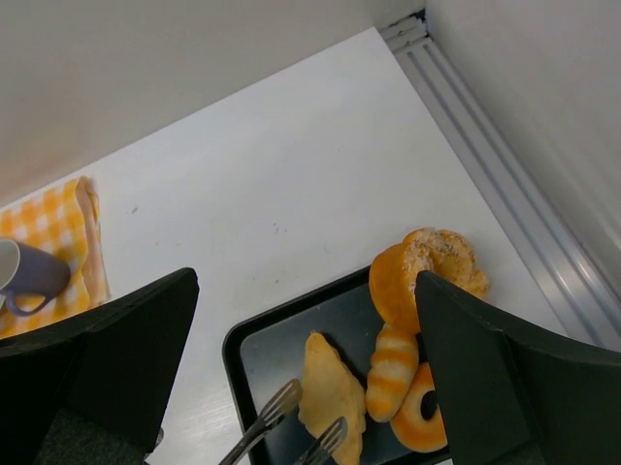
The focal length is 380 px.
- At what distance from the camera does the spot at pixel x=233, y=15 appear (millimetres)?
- It's roughly 567 mm from the lens.
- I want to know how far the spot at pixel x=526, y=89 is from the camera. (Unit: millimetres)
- About 507 mm from the camera.
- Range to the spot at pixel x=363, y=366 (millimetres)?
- About 494 mm.
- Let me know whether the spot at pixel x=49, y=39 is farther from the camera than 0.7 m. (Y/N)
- N.
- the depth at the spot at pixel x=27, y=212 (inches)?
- I'd say 27 in.
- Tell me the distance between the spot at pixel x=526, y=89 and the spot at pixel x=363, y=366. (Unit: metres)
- Around 0.43 m, point to point.
